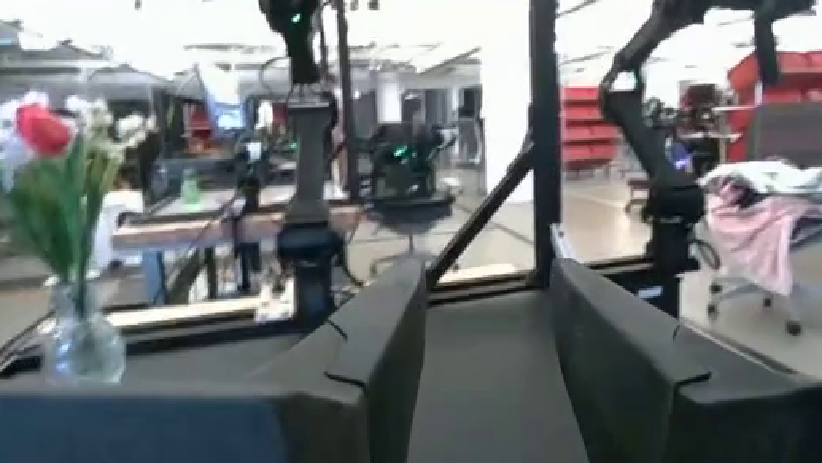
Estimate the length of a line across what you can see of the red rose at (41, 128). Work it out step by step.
True span ≈ 3.4 cm
Edge pixels: (26, 144), (54, 116)
Span in pixels = √((54 - 26)² + (144 - 116)²) = 40 px
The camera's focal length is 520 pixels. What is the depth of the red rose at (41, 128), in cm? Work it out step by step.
Distance = focal length · true span / span in pixels = 520 · 3.4 / 40 = 44.2 cm
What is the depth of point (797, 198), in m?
2.504
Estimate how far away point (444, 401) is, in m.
0.509
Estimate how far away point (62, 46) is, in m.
4.366
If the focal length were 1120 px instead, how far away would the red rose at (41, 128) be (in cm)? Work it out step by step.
Distance = focal length · true span / span in pixels = 1120 · 3.4 / 40 = 95.2 cm
